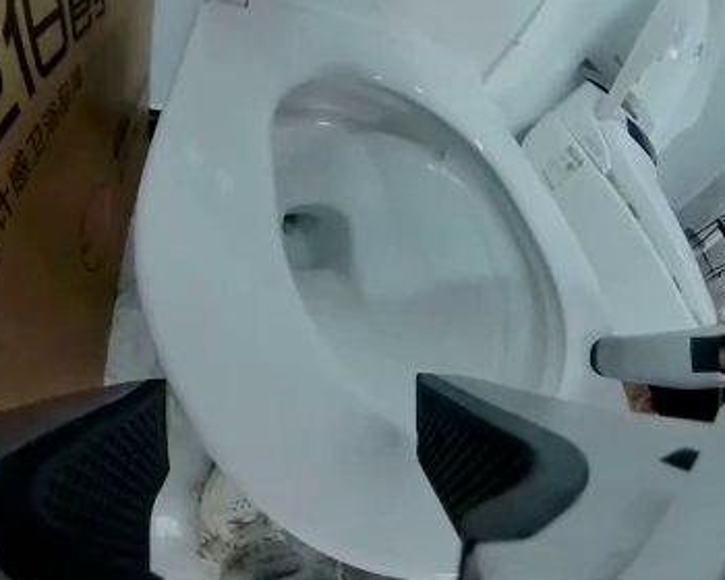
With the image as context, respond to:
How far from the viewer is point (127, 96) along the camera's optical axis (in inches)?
11.53

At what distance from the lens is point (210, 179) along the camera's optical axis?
12.6 centimetres

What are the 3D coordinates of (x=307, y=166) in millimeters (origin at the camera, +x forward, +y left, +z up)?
(349, 63, 147)

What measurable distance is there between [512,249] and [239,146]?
26.5 centimetres

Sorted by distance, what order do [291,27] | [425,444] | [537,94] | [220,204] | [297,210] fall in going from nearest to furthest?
[425,444]
[220,204]
[291,27]
[297,210]
[537,94]

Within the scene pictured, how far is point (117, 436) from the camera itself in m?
0.06

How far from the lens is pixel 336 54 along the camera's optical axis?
0.22m

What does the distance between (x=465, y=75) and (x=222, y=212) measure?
353mm

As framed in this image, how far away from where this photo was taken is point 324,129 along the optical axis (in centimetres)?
32.6

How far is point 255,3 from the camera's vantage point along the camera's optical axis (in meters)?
0.19

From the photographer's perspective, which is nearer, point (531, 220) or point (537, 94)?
point (531, 220)

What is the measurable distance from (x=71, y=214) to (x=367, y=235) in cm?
33.7

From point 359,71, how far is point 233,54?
0.387 feet

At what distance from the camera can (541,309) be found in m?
0.26

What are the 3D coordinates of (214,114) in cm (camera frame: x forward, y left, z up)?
(13.8, 7.8, 9.4)

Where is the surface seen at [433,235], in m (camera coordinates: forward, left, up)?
(0.366, -0.085, 0.062)

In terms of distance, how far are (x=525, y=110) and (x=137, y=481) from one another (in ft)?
3.29

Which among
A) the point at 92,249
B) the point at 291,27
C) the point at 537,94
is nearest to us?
the point at 291,27

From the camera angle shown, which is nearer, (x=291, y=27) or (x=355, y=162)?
(x=291, y=27)

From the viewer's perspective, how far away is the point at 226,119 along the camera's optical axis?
5.60 inches

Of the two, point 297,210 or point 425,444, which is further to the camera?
point 297,210

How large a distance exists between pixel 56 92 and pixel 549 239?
42.4cm

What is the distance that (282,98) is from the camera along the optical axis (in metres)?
0.18
